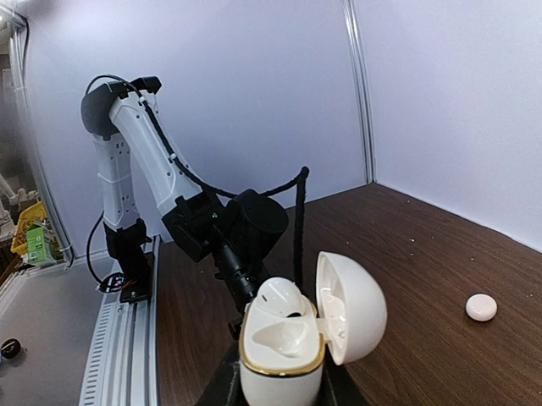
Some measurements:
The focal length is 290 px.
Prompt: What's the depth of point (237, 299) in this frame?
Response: Measured from the camera, point (237, 299) is 33.6 cm away.

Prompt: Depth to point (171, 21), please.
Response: Point (171, 21) lies at roughly 63.2 cm from the camera.

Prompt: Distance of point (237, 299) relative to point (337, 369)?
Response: The 3D distance between point (337, 369) and point (237, 299) comes to 28.1 cm.

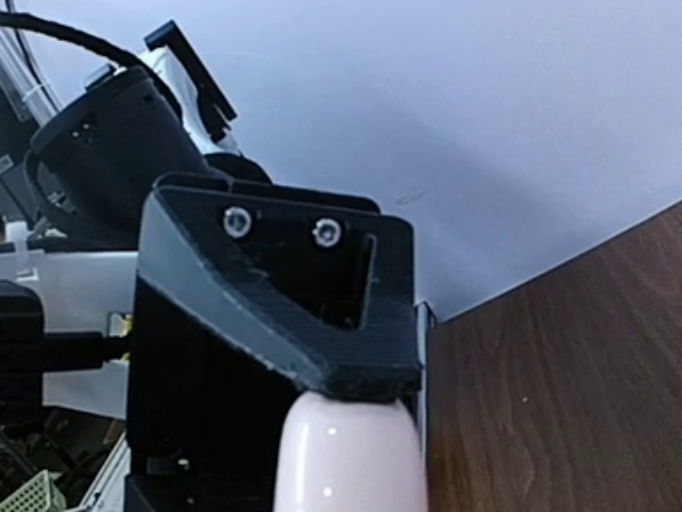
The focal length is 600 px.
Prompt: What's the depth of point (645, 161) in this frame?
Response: Measured from the camera, point (645, 161) is 67.3 cm away.

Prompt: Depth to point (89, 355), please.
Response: Point (89, 355) lies at roughly 15.2 cm from the camera.

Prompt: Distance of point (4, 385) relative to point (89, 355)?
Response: The 3D distance between point (89, 355) and point (4, 385) comes to 2.6 cm.

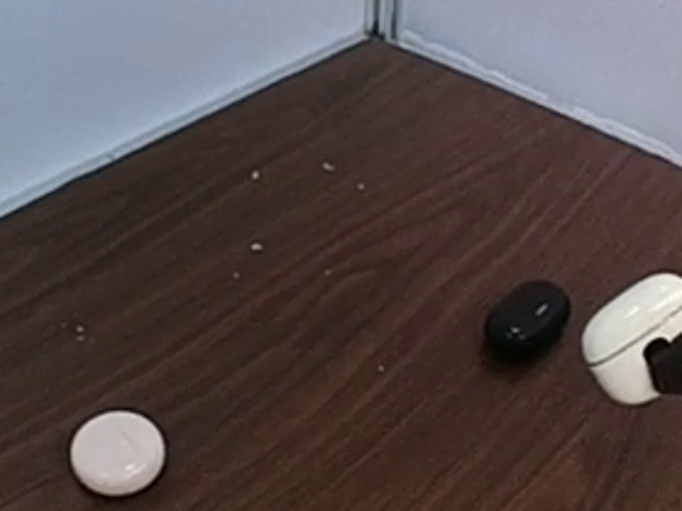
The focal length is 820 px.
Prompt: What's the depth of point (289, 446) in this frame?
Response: Measured from the camera, point (289, 446) is 43.9 cm away.

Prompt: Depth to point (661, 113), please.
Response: Point (661, 113) lies at roughly 72.7 cm from the camera.

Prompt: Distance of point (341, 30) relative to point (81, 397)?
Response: The 3D distance between point (81, 397) and point (341, 30) comes to 52.4 cm.

